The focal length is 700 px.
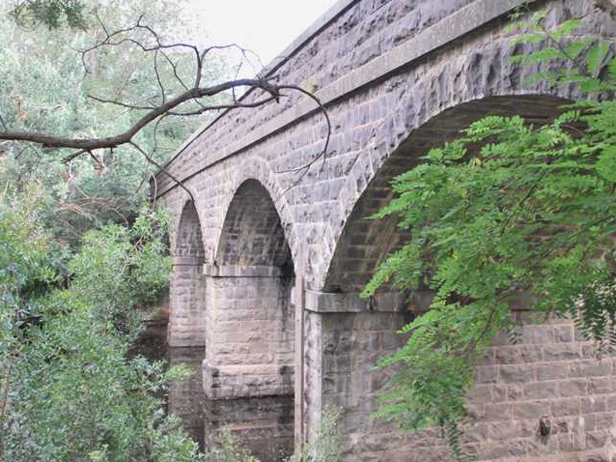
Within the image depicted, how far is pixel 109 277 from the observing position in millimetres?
9615

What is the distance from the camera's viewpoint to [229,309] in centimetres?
1234

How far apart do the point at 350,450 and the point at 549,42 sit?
450 centimetres

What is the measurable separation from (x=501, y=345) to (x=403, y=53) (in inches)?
139

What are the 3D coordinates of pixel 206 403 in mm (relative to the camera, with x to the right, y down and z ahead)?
(-1765, 2989, 12219)

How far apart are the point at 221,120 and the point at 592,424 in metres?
6.98

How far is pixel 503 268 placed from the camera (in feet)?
8.51

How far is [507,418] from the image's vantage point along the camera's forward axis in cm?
702

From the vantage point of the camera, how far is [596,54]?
2.73 metres

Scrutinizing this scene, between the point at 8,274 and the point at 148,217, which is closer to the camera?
the point at 8,274

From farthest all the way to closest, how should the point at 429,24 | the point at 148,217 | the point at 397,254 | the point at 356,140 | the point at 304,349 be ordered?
the point at 148,217 → the point at 304,349 → the point at 356,140 → the point at 429,24 → the point at 397,254

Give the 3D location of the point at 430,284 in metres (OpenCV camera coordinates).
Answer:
(0.55, 0.24, 3.16)

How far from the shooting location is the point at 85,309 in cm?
607

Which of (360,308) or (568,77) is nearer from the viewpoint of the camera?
(568,77)

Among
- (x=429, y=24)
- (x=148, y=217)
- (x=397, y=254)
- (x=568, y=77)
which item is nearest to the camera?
(x=568, y=77)

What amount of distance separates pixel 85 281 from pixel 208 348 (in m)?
3.96

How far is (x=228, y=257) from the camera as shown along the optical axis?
1248 cm

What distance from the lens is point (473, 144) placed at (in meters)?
5.65

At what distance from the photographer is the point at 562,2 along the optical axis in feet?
10.8

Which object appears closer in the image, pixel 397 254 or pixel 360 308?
pixel 397 254

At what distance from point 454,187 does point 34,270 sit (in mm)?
4461

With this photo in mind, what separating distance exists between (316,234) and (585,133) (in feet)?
13.3

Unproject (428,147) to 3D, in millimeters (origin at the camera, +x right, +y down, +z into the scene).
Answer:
(895, -622, 5157)
